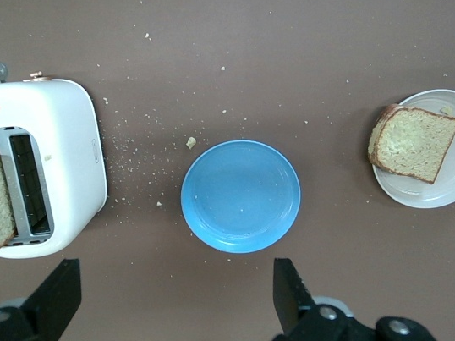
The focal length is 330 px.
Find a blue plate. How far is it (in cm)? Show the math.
Location: (240, 195)
Edge pixels: (181, 196), (301, 196)
Span in pixels = 301 - 181 = 120 px
True span: about 20.0 cm
Distance = focal length * true span / span in pixels = 330 * 20.0 / 120 = 55.0 cm
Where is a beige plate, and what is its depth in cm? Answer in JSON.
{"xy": [450, 189], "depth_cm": 55.2}
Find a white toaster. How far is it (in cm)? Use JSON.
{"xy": [69, 146], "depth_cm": 41.8}
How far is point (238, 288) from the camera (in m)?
0.60
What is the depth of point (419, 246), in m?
0.58
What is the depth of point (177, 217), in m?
0.58
